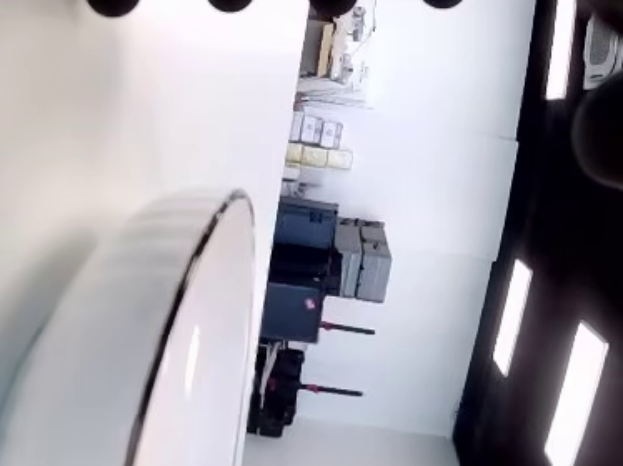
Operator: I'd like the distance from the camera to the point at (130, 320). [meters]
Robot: About 0.106 meters
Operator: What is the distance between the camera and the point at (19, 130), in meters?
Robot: About 0.124 meters
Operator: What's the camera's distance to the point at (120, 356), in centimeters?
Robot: About 10.0 centimeters
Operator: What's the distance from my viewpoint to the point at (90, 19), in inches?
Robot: About 5.8 inches
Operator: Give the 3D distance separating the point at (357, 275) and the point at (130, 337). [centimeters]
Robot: About 478.6 centimeters
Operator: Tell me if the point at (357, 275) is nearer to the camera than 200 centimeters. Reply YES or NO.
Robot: NO
